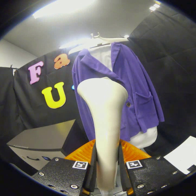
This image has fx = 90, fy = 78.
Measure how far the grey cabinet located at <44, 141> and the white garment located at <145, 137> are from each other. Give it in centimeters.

Roughly 52.6 cm.

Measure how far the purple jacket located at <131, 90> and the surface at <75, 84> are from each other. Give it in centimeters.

Roughly 29.4 cm.

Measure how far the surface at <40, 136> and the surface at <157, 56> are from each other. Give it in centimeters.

Roughly 123.4 cm.

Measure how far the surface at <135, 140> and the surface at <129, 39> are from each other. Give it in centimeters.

Roughly 156.2 cm.

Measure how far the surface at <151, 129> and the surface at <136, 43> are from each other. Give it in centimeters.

Roughly 126.7 cm.

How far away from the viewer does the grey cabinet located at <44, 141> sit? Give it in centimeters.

Depth: 30.4 cm.

